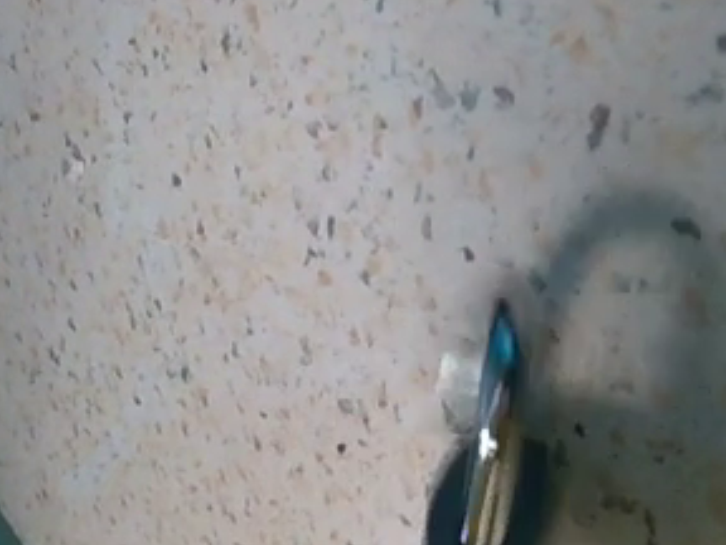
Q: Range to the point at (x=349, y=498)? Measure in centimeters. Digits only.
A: 13.9
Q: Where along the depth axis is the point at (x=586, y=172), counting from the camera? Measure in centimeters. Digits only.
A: 9.3
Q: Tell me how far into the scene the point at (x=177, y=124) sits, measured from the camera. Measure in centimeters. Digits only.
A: 15.7
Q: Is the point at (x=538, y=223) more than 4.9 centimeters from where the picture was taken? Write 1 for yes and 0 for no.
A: 1
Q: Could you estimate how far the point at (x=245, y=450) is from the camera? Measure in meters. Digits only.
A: 0.162
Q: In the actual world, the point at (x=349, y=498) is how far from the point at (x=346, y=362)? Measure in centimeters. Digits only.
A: 2.1
